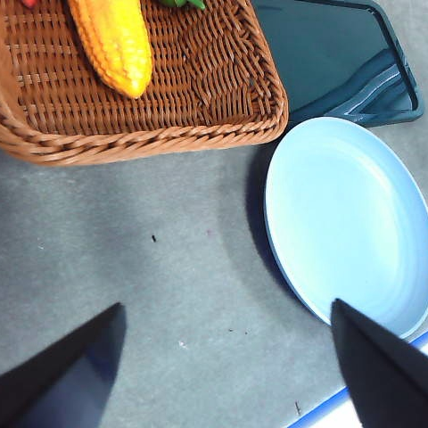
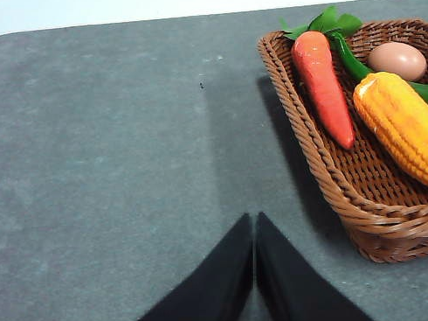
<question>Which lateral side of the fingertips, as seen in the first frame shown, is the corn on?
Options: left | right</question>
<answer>left</answer>
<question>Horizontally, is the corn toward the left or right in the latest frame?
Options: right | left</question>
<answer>right</answer>
